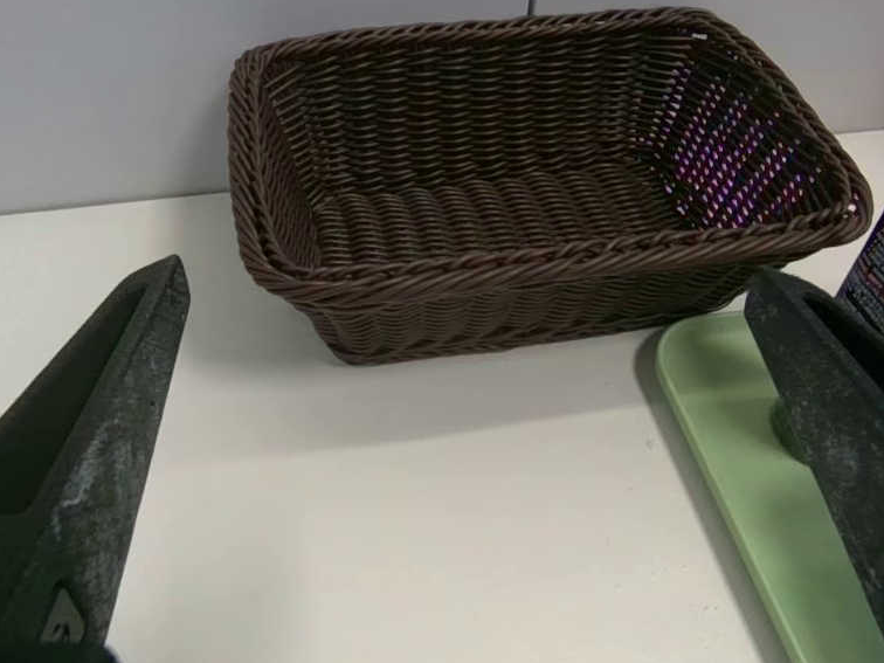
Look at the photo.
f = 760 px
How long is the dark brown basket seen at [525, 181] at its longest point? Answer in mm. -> 295
